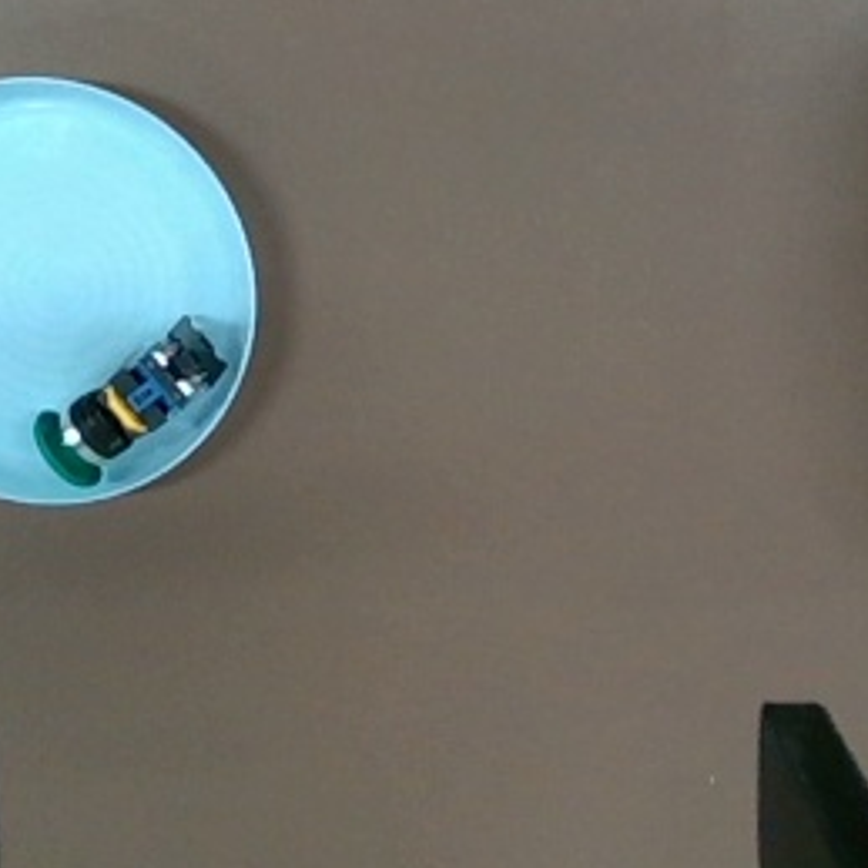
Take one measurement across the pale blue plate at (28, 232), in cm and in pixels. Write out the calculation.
True size: about 18.3 cm
Edges: (43, 78), (43, 504)
Size in the image = 504 - 78 = 426 px
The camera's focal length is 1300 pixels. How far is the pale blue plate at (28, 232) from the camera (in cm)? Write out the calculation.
Depth = focal length * true size / size in the image = 1300 * 18.3 / 426 = 55.8 cm
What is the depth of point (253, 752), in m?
0.593
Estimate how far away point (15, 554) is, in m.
0.585
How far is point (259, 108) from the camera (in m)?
0.553
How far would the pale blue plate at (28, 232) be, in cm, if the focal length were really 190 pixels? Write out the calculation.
Depth = focal length * true size / size in the image = 190 * 18.3 / 426 = 8.2 cm
